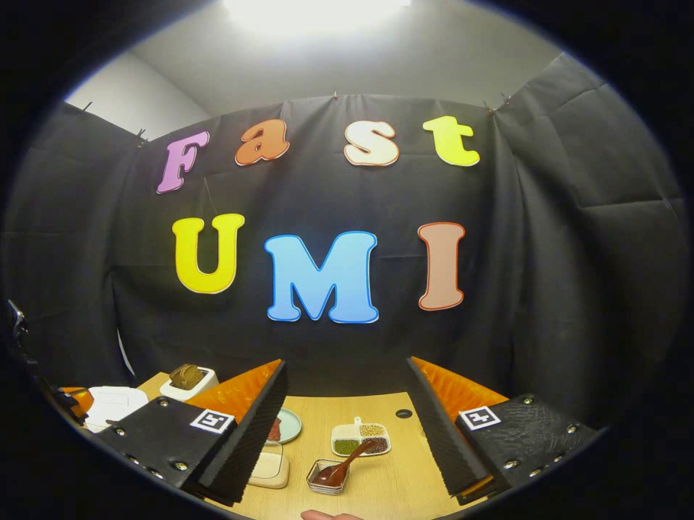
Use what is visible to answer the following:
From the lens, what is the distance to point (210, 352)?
2.243ft

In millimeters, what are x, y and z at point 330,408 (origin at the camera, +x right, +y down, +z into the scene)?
(-52, 558, 620)

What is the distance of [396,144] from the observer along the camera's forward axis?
723 millimetres

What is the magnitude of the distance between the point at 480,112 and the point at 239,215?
3.809 feet

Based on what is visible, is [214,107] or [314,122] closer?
[314,122]

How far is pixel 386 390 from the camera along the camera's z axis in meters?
0.690

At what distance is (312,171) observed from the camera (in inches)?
28.29

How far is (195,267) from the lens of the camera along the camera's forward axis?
68.9 centimetres

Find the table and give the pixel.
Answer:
[385,483]

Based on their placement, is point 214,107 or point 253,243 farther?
point 214,107

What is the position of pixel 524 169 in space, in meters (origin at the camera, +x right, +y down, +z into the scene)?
(0.690, -0.404, 0.635)

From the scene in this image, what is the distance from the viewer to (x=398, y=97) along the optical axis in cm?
75.5

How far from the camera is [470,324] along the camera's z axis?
27.00 inches

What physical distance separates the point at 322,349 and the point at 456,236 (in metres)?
0.600

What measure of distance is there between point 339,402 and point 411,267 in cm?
57.2

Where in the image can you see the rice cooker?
(115, 404)

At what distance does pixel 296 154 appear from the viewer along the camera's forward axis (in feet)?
2.372

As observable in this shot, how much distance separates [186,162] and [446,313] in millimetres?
1172

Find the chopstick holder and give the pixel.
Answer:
(329, 477)
